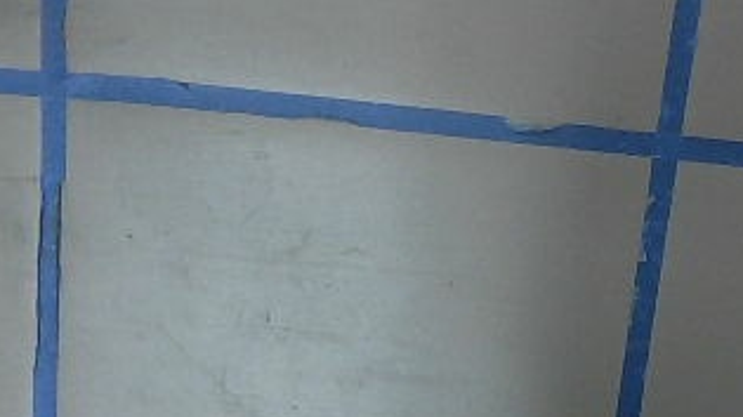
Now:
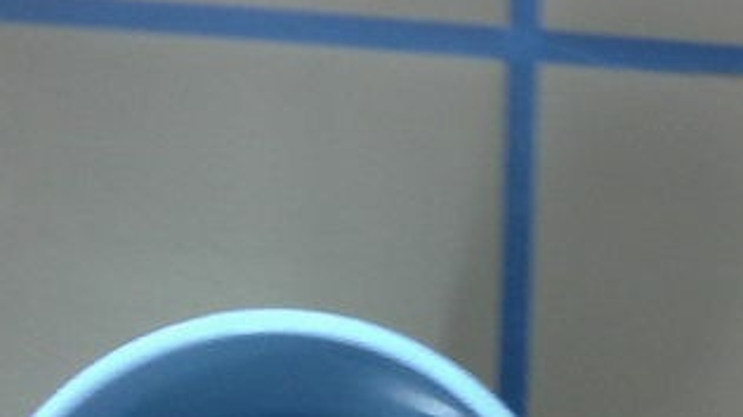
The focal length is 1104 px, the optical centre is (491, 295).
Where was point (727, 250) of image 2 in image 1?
out of view
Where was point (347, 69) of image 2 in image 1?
out of view
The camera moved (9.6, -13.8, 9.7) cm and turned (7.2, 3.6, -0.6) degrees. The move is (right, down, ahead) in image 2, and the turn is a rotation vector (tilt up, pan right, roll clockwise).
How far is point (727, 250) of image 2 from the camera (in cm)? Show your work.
In image 1: out of view, so can't triangulate
Estimated depth ≈ 33.7 cm
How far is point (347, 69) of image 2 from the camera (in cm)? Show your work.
In image 1: out of view, so can't triangulate
Estimated depth ≈ 32.5 cm
